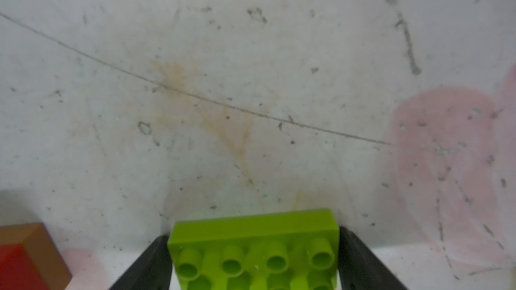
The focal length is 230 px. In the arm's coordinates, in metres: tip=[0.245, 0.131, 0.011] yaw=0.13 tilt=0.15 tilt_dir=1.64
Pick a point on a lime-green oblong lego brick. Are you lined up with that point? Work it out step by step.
Lime-green oblong lego brick: pixel (254, 266)
Going straight down, the gripper lands at: (253, 246)
Gap right in the picture ≈ 0.000 m
Gap up in the picture ≈ -0.002 m
Picture right, in the arm's axes = (cos(yaw), sin(yaw)) = (cos(0.13), sin(0.13)) = (0.992, 0.130)
Picture up, in the arm's axes = (-sin(yaw), cos(yaw)) = (-0.130, 0.992)
Move = gap right * picture right + gap up * picture up = 0.000 * (0.992, 0.130) + (-0.002) * (-0.130, 0.992) = (0.000, -0.002) m
New position = tip + move = (0.245, 0.131) + (0.000, -0.002) = (0.245, 0.129) m
Length of the move = sqrt(0.000^2 + (-0.002)^2) = 0.002 m
Lined up (within 0.02 m)? 0.002 < 0.02, so yes
